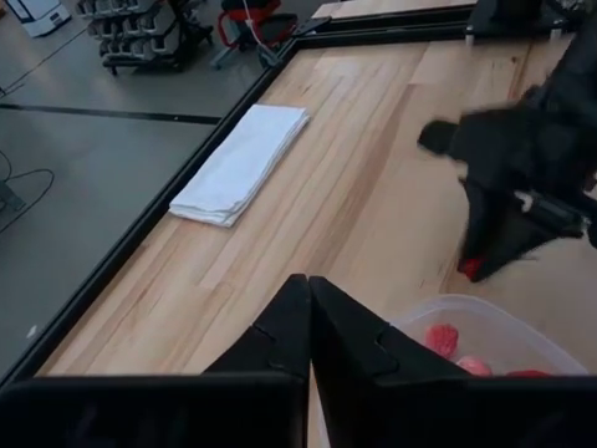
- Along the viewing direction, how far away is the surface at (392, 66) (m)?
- 0.661 m from the camera.
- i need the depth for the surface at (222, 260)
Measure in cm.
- Maybe 48.2 cm.
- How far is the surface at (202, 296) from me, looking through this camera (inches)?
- It's about 17.9 in away.
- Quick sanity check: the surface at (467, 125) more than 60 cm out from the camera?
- Nope
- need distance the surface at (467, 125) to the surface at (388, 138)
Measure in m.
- That's roughly 0.274 m.
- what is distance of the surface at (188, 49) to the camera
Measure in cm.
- Approximately 319.7 cm.
